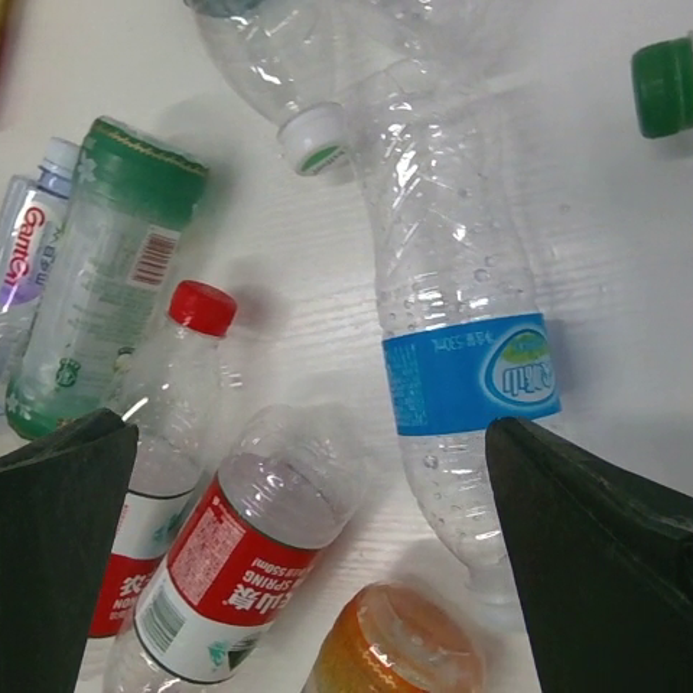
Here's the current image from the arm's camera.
In camera terms, the target is the green cap at (664, 61): what left/right, up/down and forward/back move should the red cap at (201, 306) make to get there?
a. 17.2 cm to the right, then 7.7 cm down, then 9.4 cm back
b. 17.2 cm to the left, then 7.7 cm down, then 9.4 cm back
c. 17.2 cm to the right, then 7.7 cm up, then 9.4 cm back
d. 17.2 cm to the left, then 7.7 cm up, then 9.4 cm back
Answer: c
To get the green cap at (664, 61) over to the green-capped bottle, would it have to go right or left in the image?
a. right
b. left
Answer: b
How does the green-capped bottle compare with the green cap at (664, 61) in distance from the camera? Choose closer or farther.
a. closer
b. farther
Answer: b
What vertical direction in the picture is the green cap at (664, 61) from the green-capped bottle, up or down?
a. up
b. down
Answer: a
